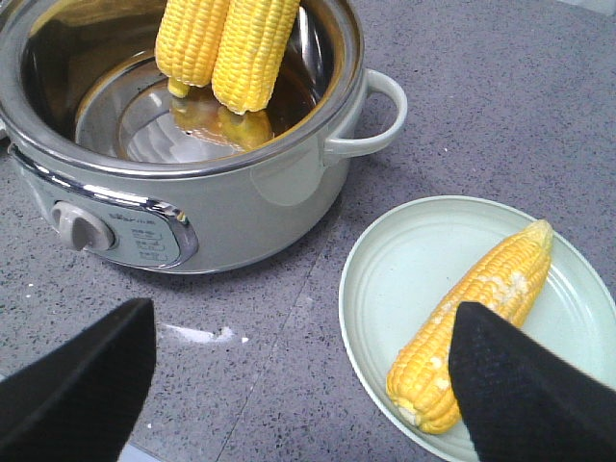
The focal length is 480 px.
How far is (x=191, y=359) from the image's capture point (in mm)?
333

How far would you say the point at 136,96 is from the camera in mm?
402

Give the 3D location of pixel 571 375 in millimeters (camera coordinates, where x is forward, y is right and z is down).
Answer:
(85, 46, 28)

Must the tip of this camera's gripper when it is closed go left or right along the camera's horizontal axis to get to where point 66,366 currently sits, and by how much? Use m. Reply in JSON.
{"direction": "left", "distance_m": 0.042}

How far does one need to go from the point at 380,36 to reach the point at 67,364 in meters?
0.529

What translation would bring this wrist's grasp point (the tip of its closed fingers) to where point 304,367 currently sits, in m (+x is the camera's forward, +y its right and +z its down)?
(0.214, -0.003, 0.077)

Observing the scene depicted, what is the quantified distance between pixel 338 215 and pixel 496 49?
299mm

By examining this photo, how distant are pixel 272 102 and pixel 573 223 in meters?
0.280

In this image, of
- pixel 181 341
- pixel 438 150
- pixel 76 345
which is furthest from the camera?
pixel 438 150

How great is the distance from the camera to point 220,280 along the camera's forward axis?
0.366 metres

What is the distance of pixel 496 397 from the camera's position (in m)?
0.098

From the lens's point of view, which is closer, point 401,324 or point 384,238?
point 401,324

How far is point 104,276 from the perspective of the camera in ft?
1.187

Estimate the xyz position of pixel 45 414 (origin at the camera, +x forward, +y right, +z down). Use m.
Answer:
(0.070, -0.039, 0.029)

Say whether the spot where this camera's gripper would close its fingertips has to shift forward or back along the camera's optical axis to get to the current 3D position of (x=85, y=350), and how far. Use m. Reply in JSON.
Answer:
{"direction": "back", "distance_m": 0.032}

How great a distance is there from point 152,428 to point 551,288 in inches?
11.91

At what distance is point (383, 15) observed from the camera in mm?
565

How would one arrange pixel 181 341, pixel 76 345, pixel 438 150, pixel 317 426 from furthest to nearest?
pixel 438 150 > pixel 181 341 > pixel 317 426 > pixel 76 345

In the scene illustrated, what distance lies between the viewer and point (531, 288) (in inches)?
12.84

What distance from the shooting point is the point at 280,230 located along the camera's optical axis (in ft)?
1.064

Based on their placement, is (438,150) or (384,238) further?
(438,150)

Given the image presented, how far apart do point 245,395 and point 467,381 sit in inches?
9.49

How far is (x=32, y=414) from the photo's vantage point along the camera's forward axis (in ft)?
0.223

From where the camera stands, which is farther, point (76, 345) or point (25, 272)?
point (25, 272)

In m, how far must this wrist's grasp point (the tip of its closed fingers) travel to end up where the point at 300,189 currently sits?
0.191

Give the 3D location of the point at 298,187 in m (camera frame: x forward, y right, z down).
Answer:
(0.302, -0.007, -0.018)

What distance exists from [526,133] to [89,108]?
0.399 metres
